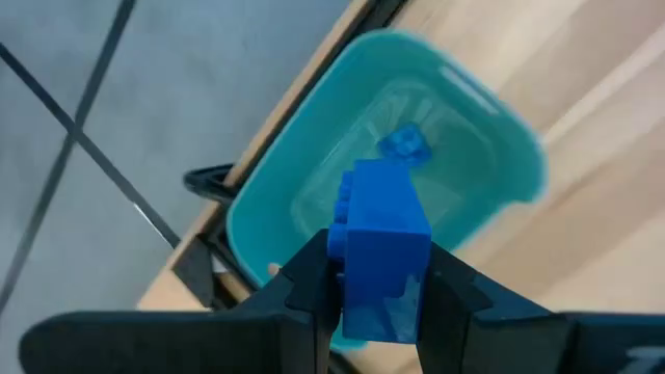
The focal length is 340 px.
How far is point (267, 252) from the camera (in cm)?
28.0
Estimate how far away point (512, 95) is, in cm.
25.2
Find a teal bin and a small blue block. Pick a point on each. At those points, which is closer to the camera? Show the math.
Teal bin: at (391, 84), depth ≈ 27.6 cm
Small blue block: at (379, 234), depth ≈ 7.6 cm
Depths: 7.6 < 27.6
Closer: small blue block
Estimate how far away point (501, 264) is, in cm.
27.3
